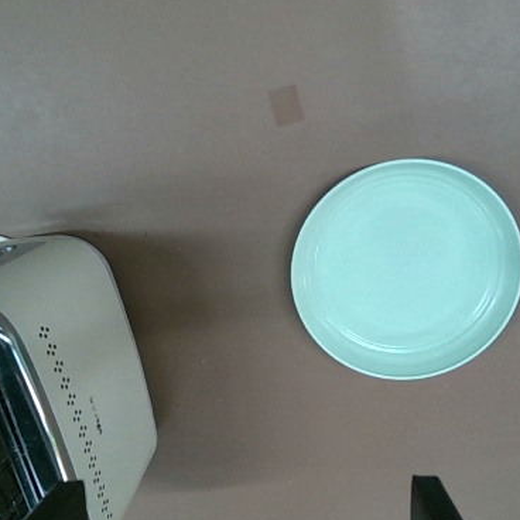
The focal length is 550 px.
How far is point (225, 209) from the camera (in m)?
0.487
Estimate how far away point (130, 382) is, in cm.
48.6
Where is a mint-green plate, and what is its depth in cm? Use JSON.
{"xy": [410, 255], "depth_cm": 48.3}
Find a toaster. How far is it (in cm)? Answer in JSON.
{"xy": [4, 341], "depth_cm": 33.7}
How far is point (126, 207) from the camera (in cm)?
49.0
